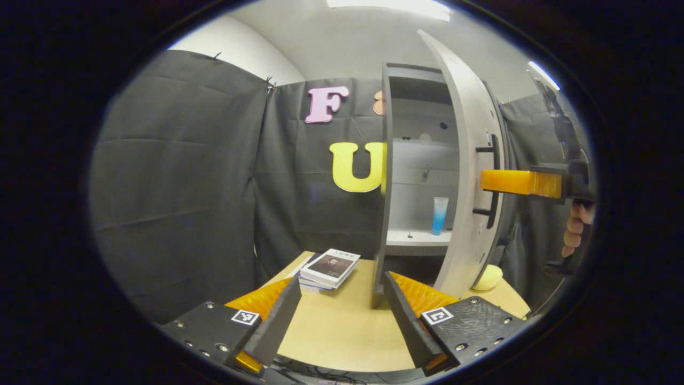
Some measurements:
- Now determine: point x=288, y=249 or point x=421, y=268, which is farther from the camera?
- point x=288, y=249
- What distance separates point x=303, y=99 from the camera?
- about 1034 mm
- How much farther than point x=310, y=266 is point x=365, y=104 from the camera?
- about 298 mm
- What's the depth to point x=307, y=128?
- about 1042 mm
- What's the range from the camera to point x=300, y=240?
- about 1085 mm
- Now find how far point x=300, y=240 is from point x=365, y=104.
- about 1134 mm
